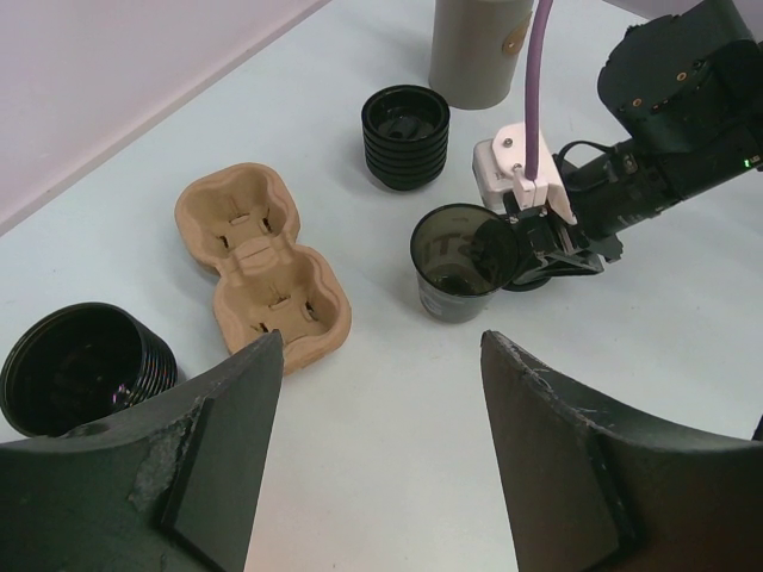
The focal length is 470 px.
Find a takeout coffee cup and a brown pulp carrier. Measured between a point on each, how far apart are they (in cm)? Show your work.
Takeout coffee cup: at (451, 265), depth: about 43.6 cm
Brown pulp carrier: at (265, 268), depth: about 40.6 cm
Gap in the image plane: about 16.6 cm
Depth gap = 43.6 - 40.6 = 3.0 cm
Total distance = sqrt(gap in the image plane^2 + depth gap^2) = sqrt(16.6^2 + 3.0^2) = 16.9 cm
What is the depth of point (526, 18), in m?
0.494
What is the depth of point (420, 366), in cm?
42.8
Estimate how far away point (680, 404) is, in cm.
41.0
